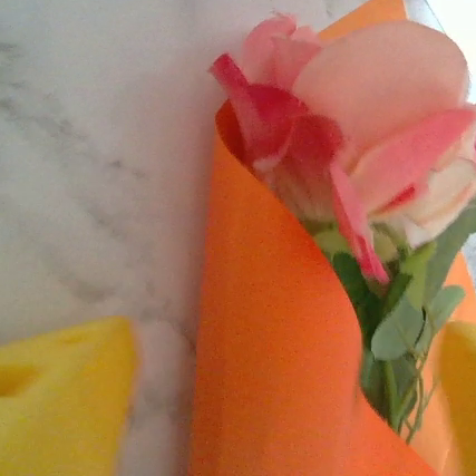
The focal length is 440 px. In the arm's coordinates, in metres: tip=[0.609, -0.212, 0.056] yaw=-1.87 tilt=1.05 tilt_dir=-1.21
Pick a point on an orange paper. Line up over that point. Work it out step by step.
Orange paper: at (252, 389)
Going straight down, the gripper lands at: (179, 319)
Offset right in the image ≈ 0.012 m
Offset up in the image ≈ -0.018 m
Image right, in the arm's axes = (cos(yaw), sin(yaw)) = (cos(-1.87), sin(-1.87)) = (-0.295, -0.956)
Image up, in the arm's axes = (-sin(yaw), cos(yaw)) = (0.956, -0.295)
Move = offset right × image right + offset up × image up = 0.012 × (-0.295, -0.956) + (-0.018) × (0.956, -0.295) = (-0.021, -0.006) m
New position = tip + move = (0.609, -0.212) + (-0.021, -0.006) = (0.588, -0.218) m
Distance to move = √((-0.021)² + (-0.006)²) = 0.022 m
Lined up before the move (within 0.02 m)? 0.022 ≥ 0.02, so no
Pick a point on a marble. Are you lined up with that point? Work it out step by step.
Marble: at (74, 96)
Going straight down, the gripper lands at: (179, 319)
Offset right in the image ≈ -0.031 m
Offset up in the image ≈ 0.053 m
Image right, in the arm's axes = (cos(yaw), sin(yaw)) = (cos(-1.87), sin(-1.87)) = (-0.295, -0.956)
Image up, in the arm's axes = (-sin(yaw), cos(yaw)) = (0.956, -0.295)
Move = offset right × image right + offset up × image up = -0.031 × (-0.295, -0.956) + 0.053 × (0.956, -0.295) = (0.060, 0.014) m
New position = tip + move = (0.609, -0.212) + (0.060, 0.014) = (0.669, -0.198) m
Distance to move = √(0.060² + 0.014²) = 0.062 m
Lined up (within 0.02 m)? 0.062 ≥ 0.02, so no
